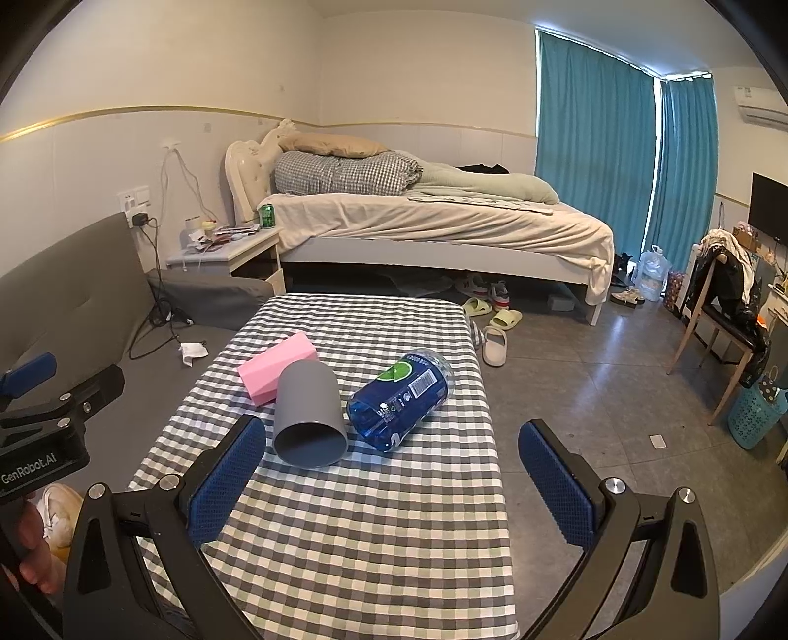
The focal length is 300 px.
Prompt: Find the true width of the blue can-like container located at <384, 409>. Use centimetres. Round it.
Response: 6 cm

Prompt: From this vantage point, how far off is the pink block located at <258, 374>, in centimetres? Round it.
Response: 32 cm

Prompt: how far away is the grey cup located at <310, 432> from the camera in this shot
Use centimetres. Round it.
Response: 30 cm

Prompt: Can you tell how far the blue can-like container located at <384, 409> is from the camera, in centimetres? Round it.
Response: 27 cm

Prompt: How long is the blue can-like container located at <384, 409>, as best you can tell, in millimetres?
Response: 122 mm

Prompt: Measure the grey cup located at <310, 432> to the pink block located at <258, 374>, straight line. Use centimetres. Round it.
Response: 9 cm

